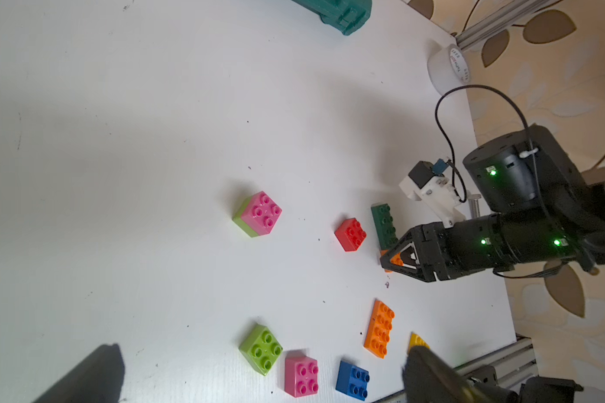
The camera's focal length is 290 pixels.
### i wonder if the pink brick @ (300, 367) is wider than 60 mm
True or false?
false

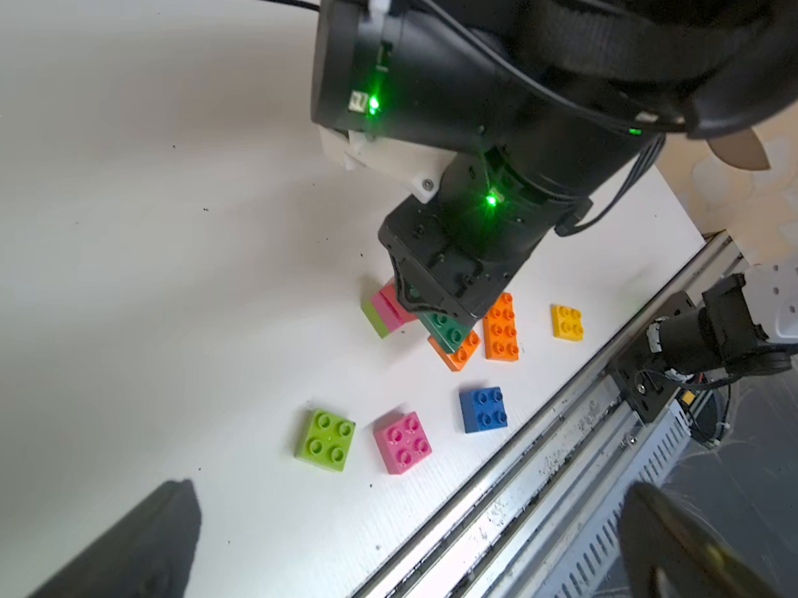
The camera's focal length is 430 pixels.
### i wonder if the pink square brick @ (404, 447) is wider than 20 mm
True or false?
true

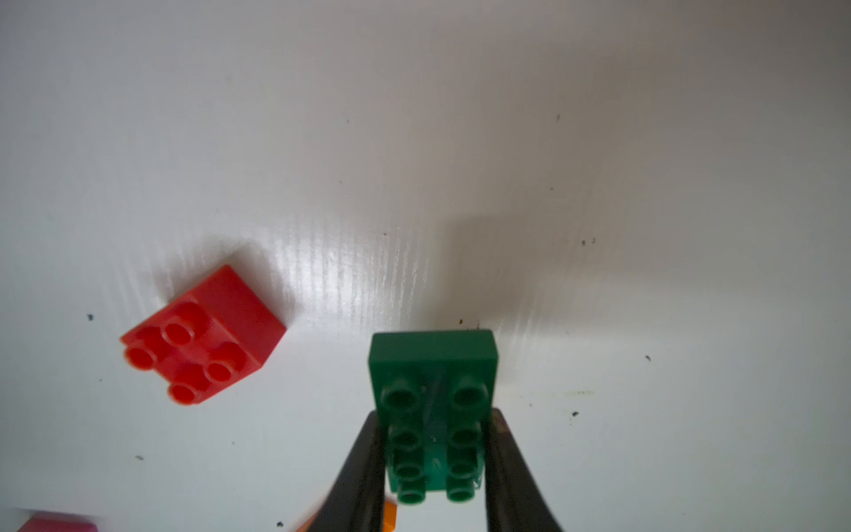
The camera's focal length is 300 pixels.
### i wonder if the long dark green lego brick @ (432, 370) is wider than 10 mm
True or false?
true

